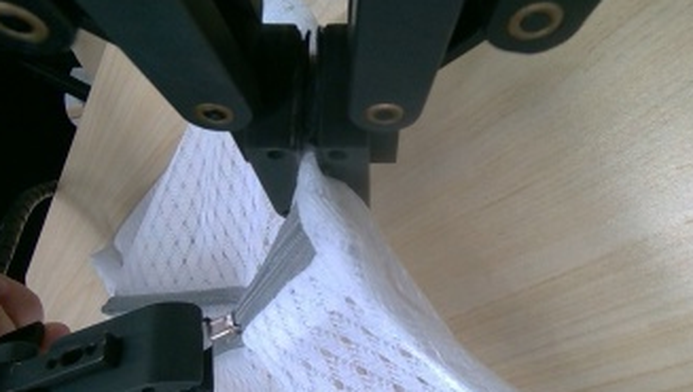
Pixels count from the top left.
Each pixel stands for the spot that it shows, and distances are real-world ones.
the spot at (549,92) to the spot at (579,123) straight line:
1.1 centimetres.
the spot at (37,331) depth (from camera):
15.4 centimetres.
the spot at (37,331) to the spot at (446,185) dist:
14.1 centimetres.
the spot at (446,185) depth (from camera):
13.9 centimetres.
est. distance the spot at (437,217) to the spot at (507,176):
2.7 centimetres.
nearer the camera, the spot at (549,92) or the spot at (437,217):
The spot at (549,92).
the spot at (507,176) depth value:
12.5 centimetres.
